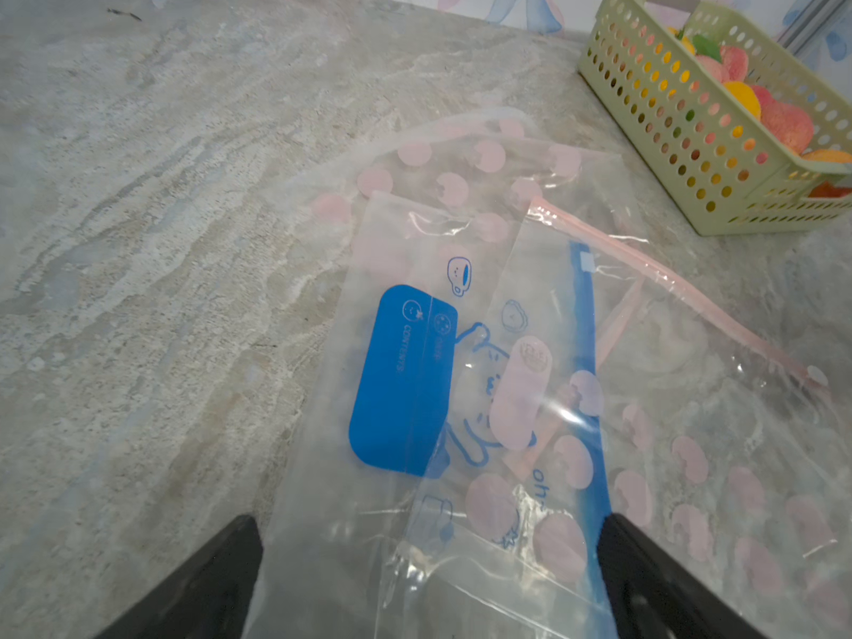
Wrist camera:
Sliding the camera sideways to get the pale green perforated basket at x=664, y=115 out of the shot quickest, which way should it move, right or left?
left
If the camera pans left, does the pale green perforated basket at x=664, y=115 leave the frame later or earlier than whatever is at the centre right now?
earlier
